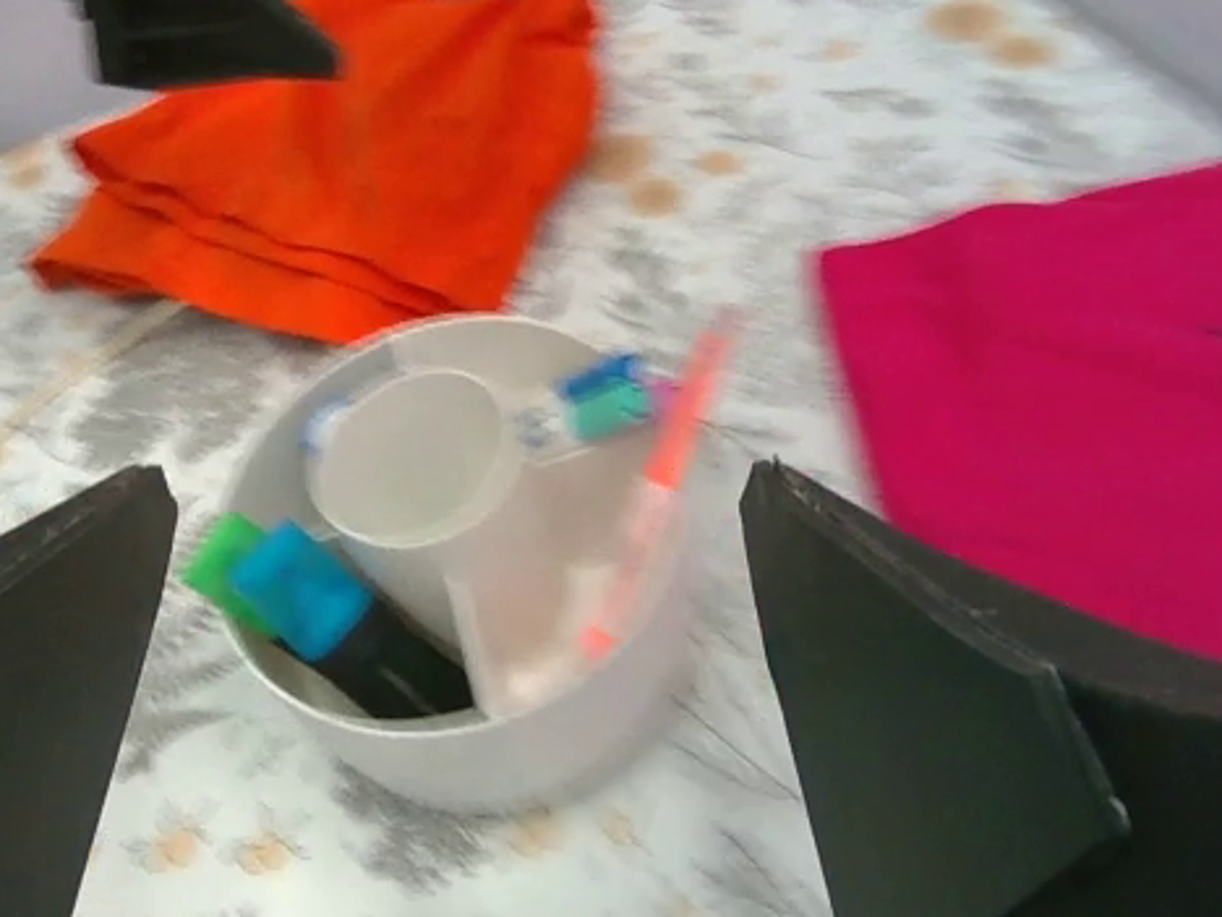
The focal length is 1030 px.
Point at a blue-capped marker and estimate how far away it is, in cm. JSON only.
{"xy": [293, 581], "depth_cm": 29.5}
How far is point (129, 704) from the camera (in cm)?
13.0
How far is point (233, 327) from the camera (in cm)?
53.8
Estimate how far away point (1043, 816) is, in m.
0.072
